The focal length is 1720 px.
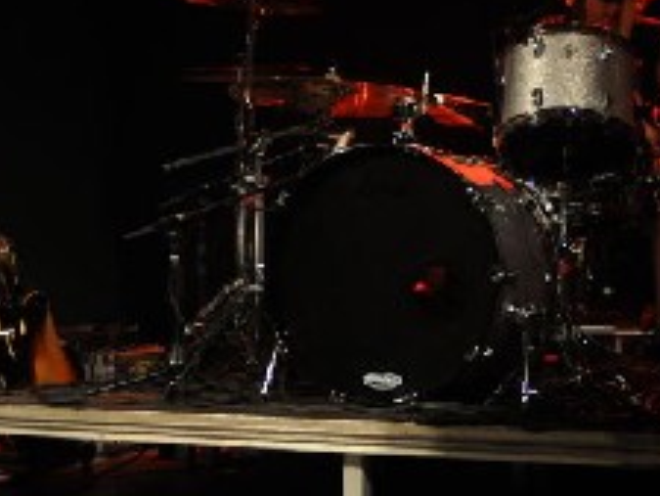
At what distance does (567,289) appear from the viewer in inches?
260

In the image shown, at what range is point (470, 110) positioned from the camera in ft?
27.1

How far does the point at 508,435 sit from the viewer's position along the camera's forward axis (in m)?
5.35

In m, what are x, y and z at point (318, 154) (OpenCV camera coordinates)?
(-0.05, -0.41, 7.50)

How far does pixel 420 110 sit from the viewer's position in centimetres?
701

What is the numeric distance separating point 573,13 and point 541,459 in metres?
3.25

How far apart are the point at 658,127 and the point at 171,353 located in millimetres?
2449

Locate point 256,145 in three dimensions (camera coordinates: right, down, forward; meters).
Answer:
(-0.29, -0.41, 6.87)

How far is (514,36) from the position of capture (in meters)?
6.86

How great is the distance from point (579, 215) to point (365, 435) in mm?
1859

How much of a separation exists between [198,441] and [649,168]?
2.54 metres

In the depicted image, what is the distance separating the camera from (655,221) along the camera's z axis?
25.8 ft

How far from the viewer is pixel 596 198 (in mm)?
7076

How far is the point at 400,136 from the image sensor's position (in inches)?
269

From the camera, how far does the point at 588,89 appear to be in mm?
6449

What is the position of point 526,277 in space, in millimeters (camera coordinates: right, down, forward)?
(686, 101, 6043)
